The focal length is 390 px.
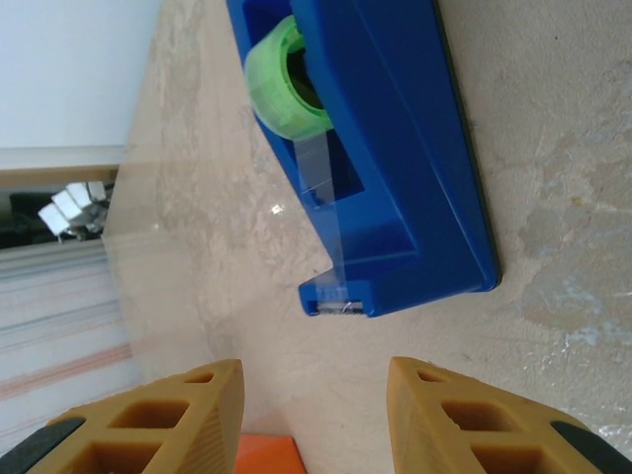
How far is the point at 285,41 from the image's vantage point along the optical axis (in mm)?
130

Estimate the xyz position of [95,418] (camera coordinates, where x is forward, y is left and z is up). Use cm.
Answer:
(6.5, 3.7, -3.0)

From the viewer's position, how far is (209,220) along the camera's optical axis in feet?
1.279

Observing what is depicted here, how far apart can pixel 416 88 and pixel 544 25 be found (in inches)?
1.85

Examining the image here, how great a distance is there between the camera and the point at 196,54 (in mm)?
352

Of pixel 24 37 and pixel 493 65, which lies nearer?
pixel 493 65

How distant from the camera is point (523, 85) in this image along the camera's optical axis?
142mm

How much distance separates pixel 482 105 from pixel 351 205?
67 mm

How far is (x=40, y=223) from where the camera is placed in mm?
3321

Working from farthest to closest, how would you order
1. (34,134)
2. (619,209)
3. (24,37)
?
(34,134) → (24,37) → (619,209)

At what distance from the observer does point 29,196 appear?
11.058ft

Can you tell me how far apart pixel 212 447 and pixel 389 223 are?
0.094m

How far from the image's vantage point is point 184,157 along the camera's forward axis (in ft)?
1.363

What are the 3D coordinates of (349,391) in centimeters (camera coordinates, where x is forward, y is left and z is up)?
(25.7, -2.2, -10.2)

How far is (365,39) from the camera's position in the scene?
0.435 ft

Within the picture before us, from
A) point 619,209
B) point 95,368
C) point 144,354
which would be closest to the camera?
point 619,209

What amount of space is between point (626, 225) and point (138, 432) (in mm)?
148

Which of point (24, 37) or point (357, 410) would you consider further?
point (24, 37)

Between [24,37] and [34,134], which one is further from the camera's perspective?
[34,134]

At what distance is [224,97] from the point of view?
32.3cm

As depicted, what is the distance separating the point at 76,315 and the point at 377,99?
3.037 feet

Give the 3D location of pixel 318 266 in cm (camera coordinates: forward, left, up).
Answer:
(25.9, -0.2, -2.0)

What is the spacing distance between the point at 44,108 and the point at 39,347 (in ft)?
1.671
